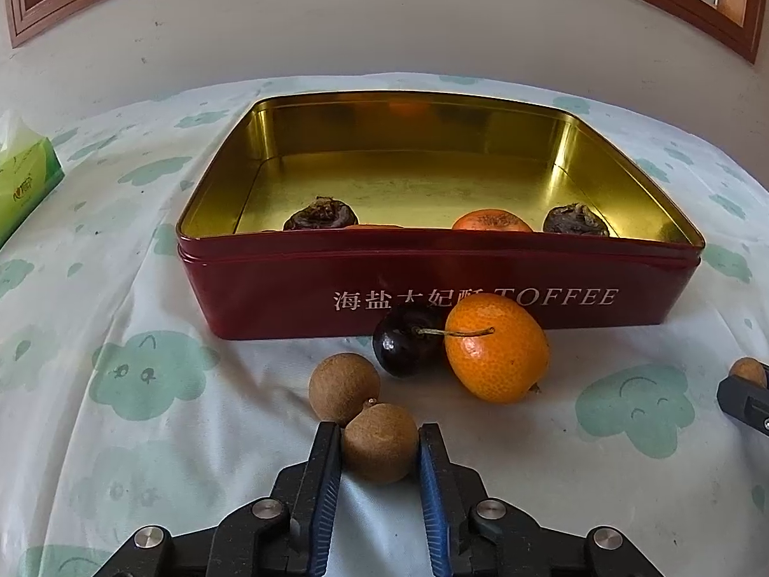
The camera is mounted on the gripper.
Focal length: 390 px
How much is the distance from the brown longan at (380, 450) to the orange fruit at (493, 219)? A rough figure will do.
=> 110 mm
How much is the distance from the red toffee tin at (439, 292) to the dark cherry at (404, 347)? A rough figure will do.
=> 27 mm
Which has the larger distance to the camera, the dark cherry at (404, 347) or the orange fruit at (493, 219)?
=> the orange fruit
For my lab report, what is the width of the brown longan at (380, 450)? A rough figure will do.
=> 22 mm
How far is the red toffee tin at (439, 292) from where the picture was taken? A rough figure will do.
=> 144 mm
